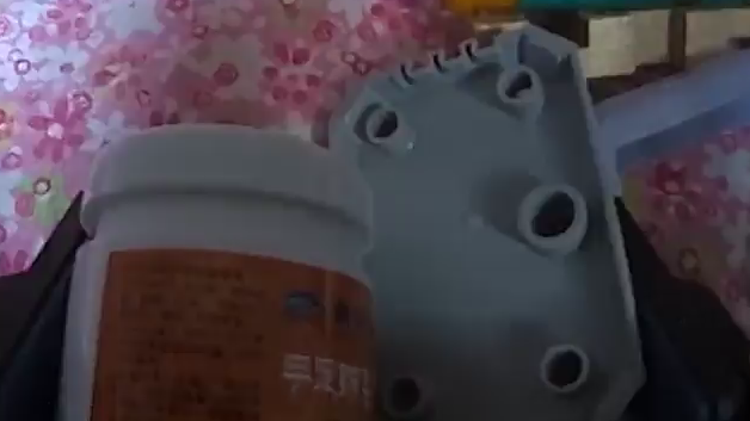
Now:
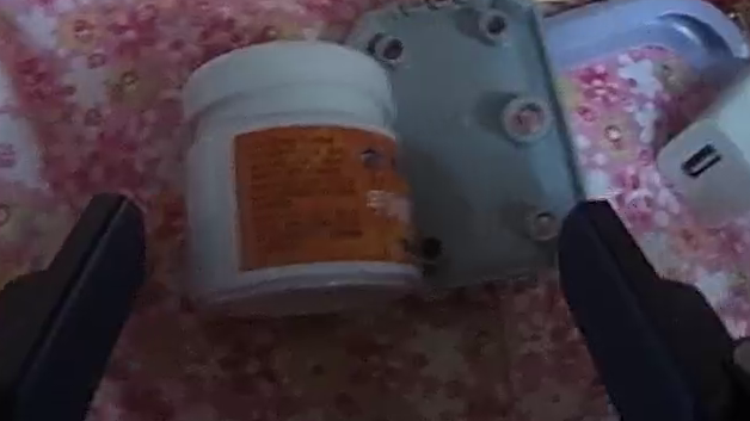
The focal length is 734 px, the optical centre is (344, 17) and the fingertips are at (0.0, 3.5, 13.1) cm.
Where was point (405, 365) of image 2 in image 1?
out of view
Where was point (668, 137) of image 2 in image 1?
out of view
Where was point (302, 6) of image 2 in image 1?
[270, 93]
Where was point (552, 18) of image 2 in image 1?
[611, 96]
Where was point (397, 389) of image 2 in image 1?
out of view
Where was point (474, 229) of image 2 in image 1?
[470, 375]
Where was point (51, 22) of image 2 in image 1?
out of view
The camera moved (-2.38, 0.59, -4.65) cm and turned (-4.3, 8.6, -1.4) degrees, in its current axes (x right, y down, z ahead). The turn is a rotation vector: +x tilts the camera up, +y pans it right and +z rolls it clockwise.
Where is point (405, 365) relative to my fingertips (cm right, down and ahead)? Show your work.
In image 1: out of view, so can't triangulate
Estimated depth ≈ 13.3 cm
Right of the camera ≈ 1.2 cm
Down from the camera ≈ 6.9 cm
From the fingertips = (right, down, depth) - fingertips = (1.2, 6.9, 13.3) - (0.0, 3.5, 13.1) = (1.2, 3.4, 0.2) cm
Between the fingers? no
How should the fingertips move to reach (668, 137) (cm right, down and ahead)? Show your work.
In image 1: out of view, so can't triangulate
Estimated depth ≈ 17.2 cm
Right of the camera ≈ 8.2 cm
Down from the camera ≈ 3.1 cm
From the fingertips = (right, down, depth) - fingertips = (8.2, 3.1, 17.2) - (0.0, 3.5, 13.1) = (8.2, -0.4, 4.1) cm
Between the fingers? no
